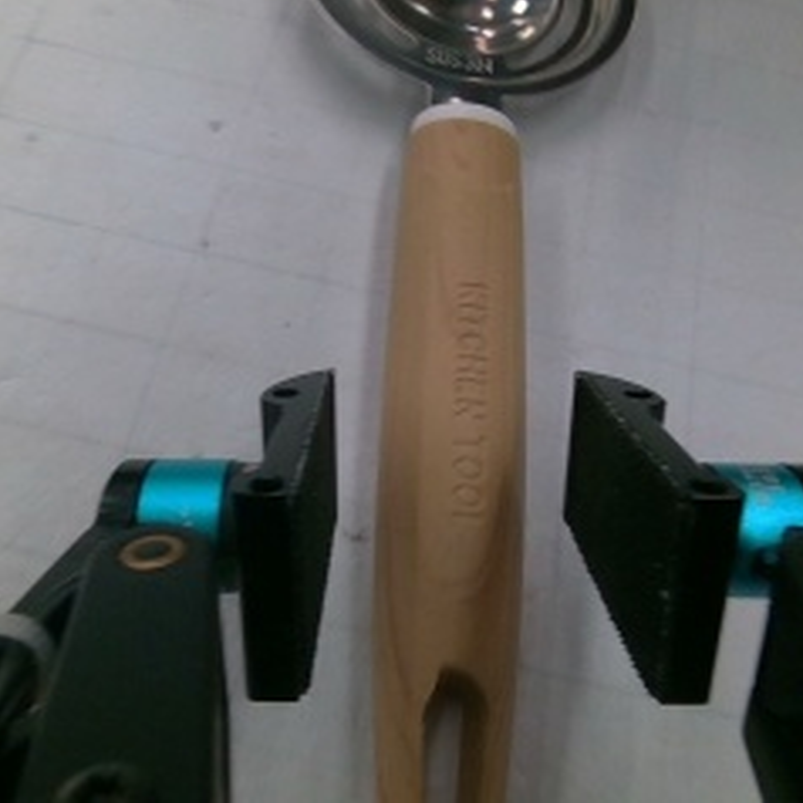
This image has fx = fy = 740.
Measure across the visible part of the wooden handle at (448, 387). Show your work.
True size ≈ 9.9 cm
Edges: (448, 106), (448, 703)
Size in pixels = 703 - 106 = 597 px
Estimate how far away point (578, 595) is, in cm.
12.3
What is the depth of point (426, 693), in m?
0.099
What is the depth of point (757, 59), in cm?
17.0
